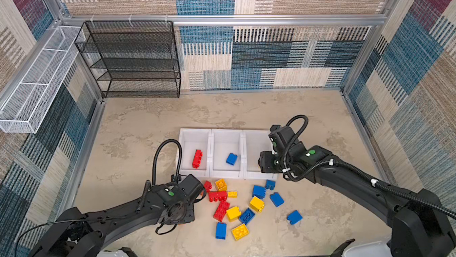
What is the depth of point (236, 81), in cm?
123.4
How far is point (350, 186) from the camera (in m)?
0.524
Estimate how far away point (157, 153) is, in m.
0.746
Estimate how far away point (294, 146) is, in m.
0.666
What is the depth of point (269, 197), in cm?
89.9
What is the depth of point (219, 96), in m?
1.211
